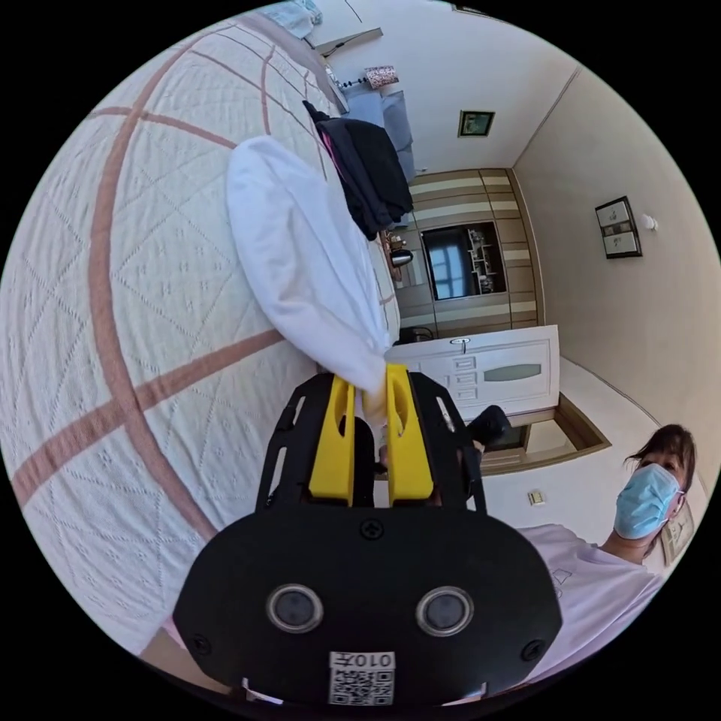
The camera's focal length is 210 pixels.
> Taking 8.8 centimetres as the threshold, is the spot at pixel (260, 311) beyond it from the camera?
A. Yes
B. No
A
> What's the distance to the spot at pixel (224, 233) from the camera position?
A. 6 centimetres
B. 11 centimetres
B
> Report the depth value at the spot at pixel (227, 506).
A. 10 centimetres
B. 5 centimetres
A
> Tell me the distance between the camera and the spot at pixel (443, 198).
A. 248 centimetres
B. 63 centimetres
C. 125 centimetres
A
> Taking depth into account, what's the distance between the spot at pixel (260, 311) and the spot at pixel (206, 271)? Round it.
5 centimetres
